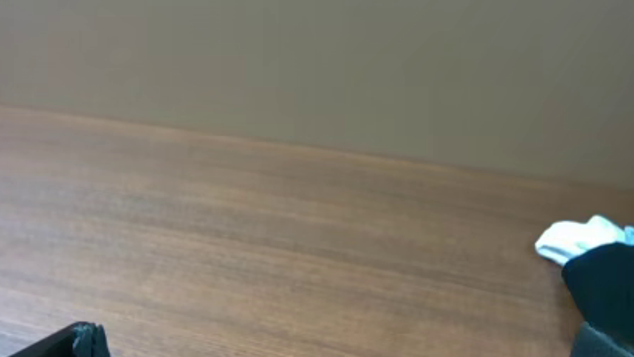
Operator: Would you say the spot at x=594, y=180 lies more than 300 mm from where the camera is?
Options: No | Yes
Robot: Yes
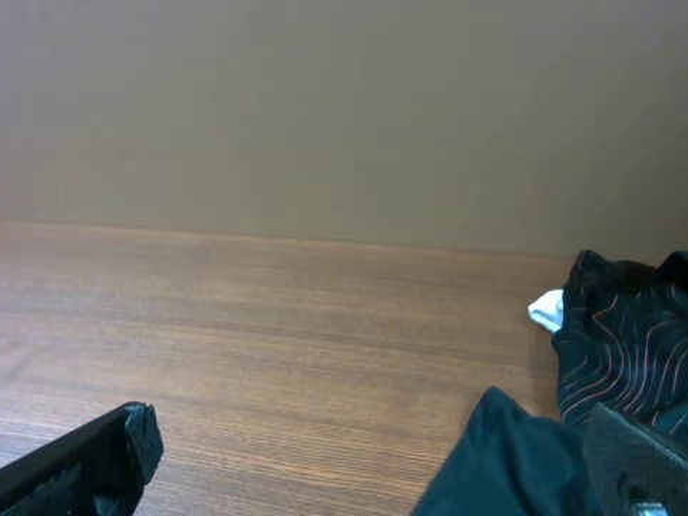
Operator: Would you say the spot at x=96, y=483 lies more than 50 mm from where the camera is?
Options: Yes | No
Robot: Yes
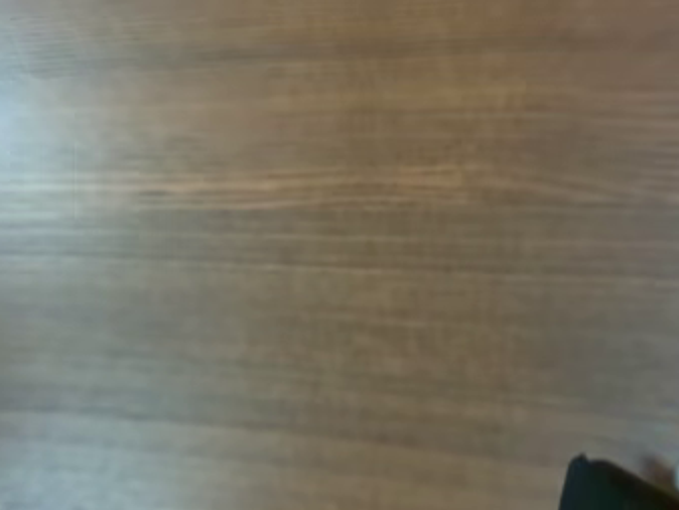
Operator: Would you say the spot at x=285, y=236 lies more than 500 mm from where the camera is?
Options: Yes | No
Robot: No
